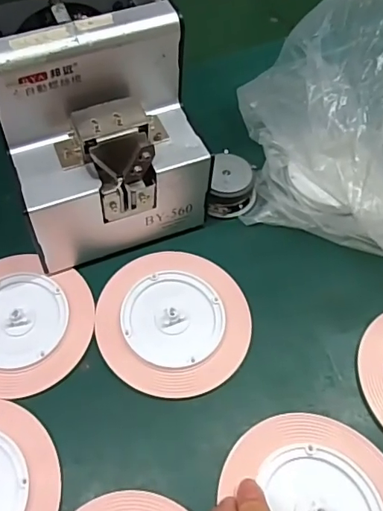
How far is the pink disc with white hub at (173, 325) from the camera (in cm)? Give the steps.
Opposite edges: (95, 325), (252, 325)
Actual span ≈ 10.6 cm
Span in the image = 252 - 95 = 157 px
Focal length ≈ 500 px
Depth = focal length * actual span / span in the image = 500 * 10.6 / 157 = 33.8 cm
